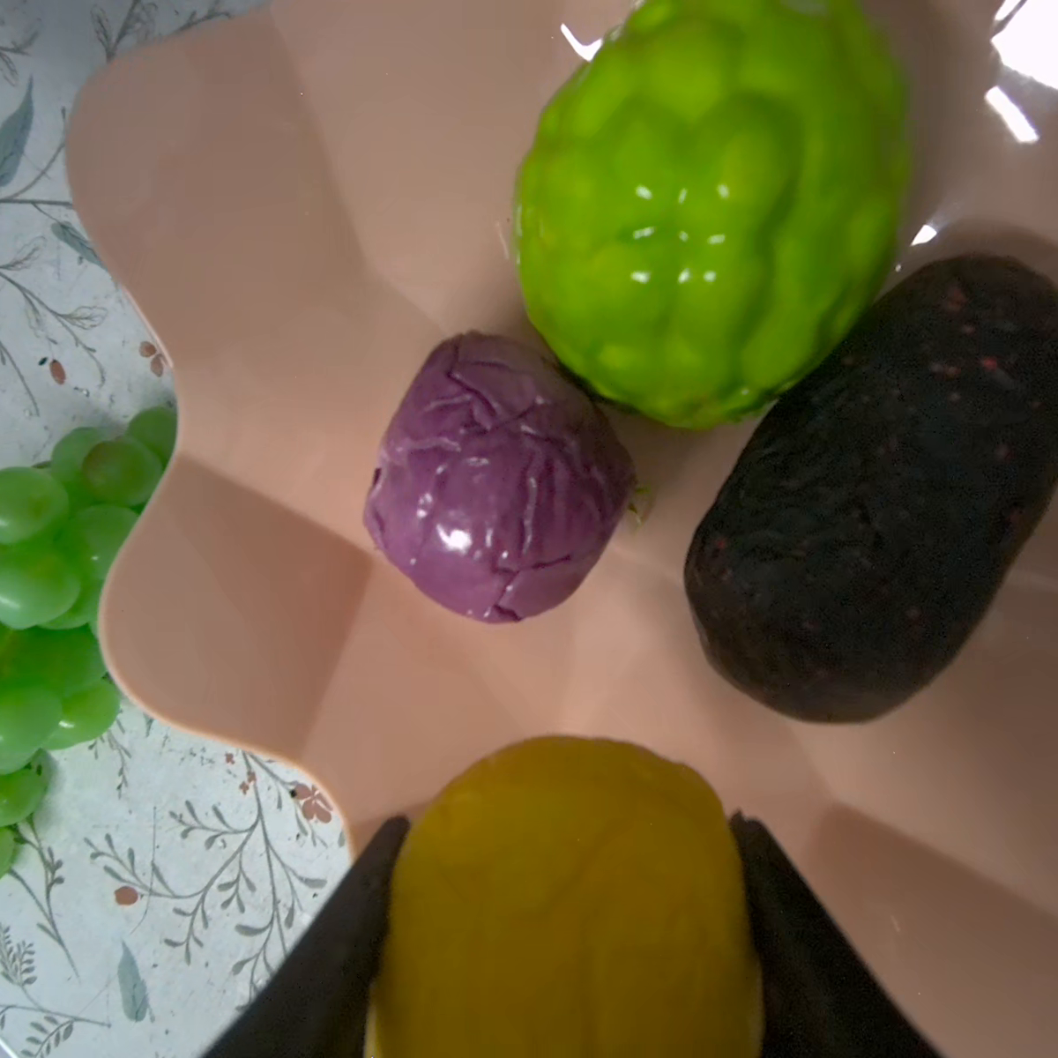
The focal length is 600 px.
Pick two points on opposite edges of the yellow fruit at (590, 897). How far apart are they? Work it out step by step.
Physical span: about 4.5 cm
Endpoints: (391, 897), (745, 897)
Apparent span = 745 - 391 = 354 px
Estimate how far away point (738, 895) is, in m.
0.08
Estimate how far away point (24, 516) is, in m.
0.14
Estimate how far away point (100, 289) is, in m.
0.20
